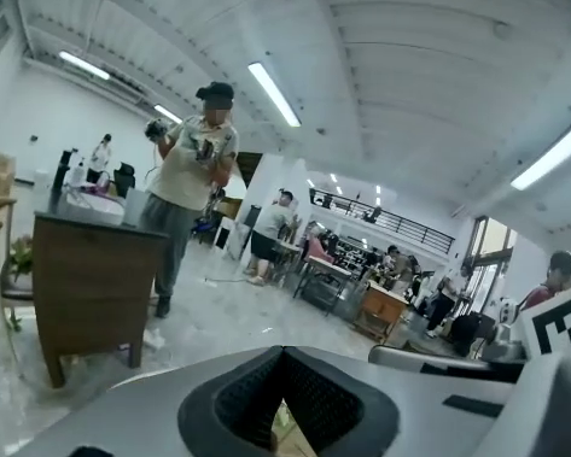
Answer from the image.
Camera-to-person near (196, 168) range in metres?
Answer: 1.1 meters
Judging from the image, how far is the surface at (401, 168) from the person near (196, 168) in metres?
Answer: 3.3 meters
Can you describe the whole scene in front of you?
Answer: I see a large white indoor space with a shiny pale floor, where several people are standing around tables and desks. A person in a dark cap and light shirt stands near a wooden desk on the left, and a railing runs along an upper level in the background. My dark gripper is at the bottom of the view.
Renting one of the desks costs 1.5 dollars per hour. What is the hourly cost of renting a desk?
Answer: Renting a desk costs 1.5 dollars per hour.
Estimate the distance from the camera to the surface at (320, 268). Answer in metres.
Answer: 2.9 meters
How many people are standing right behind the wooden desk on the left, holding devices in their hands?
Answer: One person
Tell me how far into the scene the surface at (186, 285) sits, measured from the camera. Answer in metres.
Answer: 1.8 meters
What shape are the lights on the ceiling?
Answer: Long and rectangular
